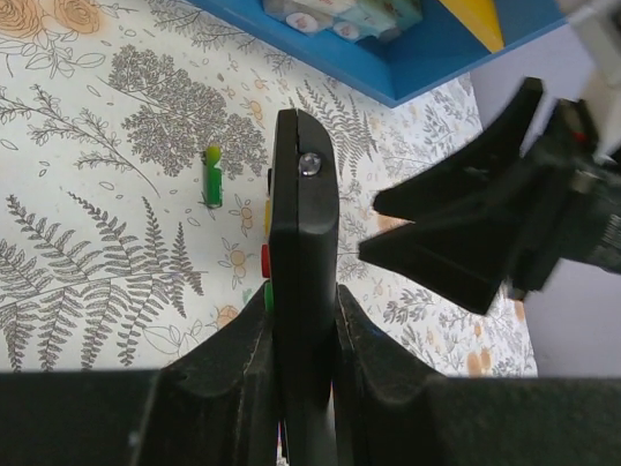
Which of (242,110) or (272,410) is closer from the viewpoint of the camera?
(272,410)

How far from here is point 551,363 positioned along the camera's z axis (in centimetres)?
74.9

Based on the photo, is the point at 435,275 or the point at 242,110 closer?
the point at 435,275

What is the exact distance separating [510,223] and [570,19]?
8.9 cm

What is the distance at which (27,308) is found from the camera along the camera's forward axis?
0.709ft

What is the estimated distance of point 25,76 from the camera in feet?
0.796

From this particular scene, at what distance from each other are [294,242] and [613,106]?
7.08 inches

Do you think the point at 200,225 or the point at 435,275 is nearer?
the point at 435,275

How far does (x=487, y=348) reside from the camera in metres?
0.594

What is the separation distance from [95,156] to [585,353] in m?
0.765

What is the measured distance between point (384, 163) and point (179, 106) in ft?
0.857

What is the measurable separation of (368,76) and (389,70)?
0.178 feet

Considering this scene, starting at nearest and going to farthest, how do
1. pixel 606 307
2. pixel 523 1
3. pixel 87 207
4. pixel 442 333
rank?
pixel 87 207 → pixel 523 1 → pixel 442 333 → pixel 606 307

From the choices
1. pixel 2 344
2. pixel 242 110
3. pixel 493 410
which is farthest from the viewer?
pixel 242 110

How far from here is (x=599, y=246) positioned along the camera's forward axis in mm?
221

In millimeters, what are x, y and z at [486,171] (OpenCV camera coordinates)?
(105, -37, 269)

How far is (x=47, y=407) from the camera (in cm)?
3.2

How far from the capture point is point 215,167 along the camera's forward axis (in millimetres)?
313

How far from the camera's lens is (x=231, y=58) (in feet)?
1.197

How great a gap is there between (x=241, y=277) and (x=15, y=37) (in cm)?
19.2

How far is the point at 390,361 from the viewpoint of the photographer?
0.082 m

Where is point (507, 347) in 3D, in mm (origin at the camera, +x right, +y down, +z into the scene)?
(283, 165, 643)

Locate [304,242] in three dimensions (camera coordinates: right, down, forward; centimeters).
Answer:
(-0.1, 0.2, 8.1)
